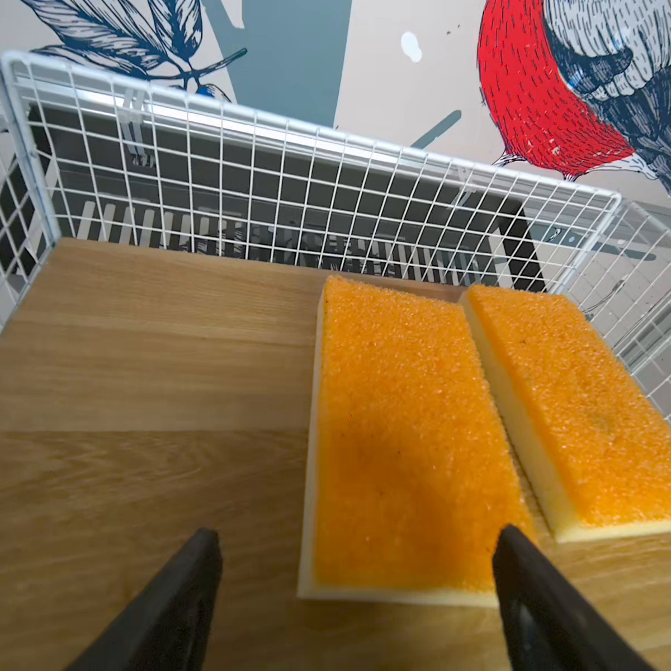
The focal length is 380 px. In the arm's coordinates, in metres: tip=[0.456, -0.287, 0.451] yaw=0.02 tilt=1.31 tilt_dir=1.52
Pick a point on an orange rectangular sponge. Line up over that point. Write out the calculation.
Orange rectangular sponge: at (619, 481)
Spot straight below the gripper: (345, 554)
Error right in the picture ≈ 0.103 m
Error up in the picture ≈ 0.029 m
Picture right, in the arm's axes = (cos(yaw), sin(yaw)) = (cos(0.02), sin(0.02)) = (1.000, 0.020)
Picture up, in the arm's axes = (-sin(yaw), cos(yaw)) = (-0.020, 1.000)
Move = error right × picture right + error up × picture up = 0.103 × (1.000, 0.020) + 0.029 × (-0.020, 1.000) = (0.102, 0.031) m
New position = tip + move = (0.456, -0.287) + (0.102, 0.031) = (0.558, -0.256) m
Distance to move = √(0.102² + 0.031²) = 0.107 m
Already lined up (within 0.02 m)? 0.107 ≥ 0.02, so no
